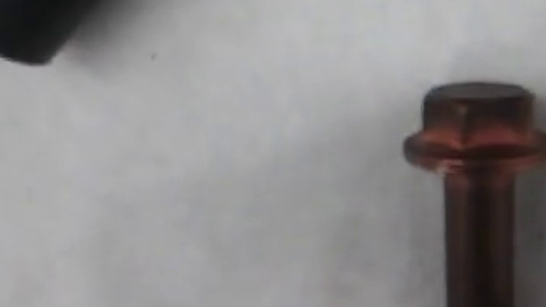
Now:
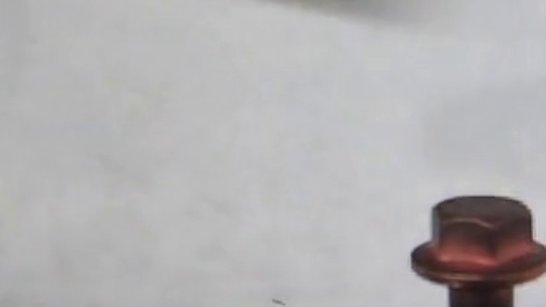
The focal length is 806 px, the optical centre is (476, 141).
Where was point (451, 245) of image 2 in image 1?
moved
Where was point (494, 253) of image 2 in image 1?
moved
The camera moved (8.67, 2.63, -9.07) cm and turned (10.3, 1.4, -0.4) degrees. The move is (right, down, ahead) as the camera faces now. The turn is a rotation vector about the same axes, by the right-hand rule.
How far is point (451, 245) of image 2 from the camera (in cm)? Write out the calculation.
Same point in image 1: it moved, so can't triangulate
Depth ~ 9.9 cm
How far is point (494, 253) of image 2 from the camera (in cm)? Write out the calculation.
Same point in image 1: it moved, so can't triangulate
Depth ~ 9.8 cm
